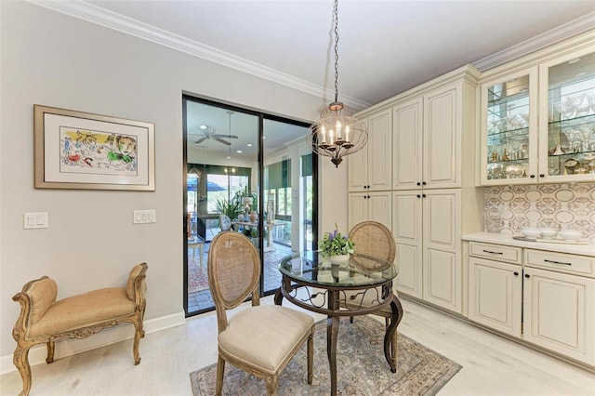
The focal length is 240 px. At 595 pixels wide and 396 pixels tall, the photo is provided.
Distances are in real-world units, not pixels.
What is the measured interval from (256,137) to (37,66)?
1.93 metres

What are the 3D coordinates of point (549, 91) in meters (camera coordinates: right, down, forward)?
(2.23, -0.94, 2.11)

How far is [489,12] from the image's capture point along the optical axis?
1.98 m

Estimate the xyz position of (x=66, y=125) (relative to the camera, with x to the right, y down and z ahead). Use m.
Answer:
(-1.85, -0.58, 1.91)

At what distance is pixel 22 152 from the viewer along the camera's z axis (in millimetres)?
1779

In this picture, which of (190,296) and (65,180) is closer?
(65,180)

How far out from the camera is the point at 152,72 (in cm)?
226

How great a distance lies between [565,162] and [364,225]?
1776 millimetres

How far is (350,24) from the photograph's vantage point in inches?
84.0

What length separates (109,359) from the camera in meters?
1.87

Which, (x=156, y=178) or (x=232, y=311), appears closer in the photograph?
(x=156, y=178)

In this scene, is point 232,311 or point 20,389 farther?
point 232,311

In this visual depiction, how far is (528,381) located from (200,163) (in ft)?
10.9

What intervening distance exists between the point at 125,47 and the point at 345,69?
2.25 metres

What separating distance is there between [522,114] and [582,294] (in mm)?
1597

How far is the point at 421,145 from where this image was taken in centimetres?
277

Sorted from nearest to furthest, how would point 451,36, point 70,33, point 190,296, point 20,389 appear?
point 20,389 < point 70,33 < point 451,36 < point 190,296

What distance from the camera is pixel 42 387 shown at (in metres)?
1.58

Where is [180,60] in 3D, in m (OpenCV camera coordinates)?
(-1.18, -1.38, 2.41)

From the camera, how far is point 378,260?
2.04 meters

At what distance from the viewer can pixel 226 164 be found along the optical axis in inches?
114

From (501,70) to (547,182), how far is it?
116cm

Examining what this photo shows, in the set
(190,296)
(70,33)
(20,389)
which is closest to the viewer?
(20,389)
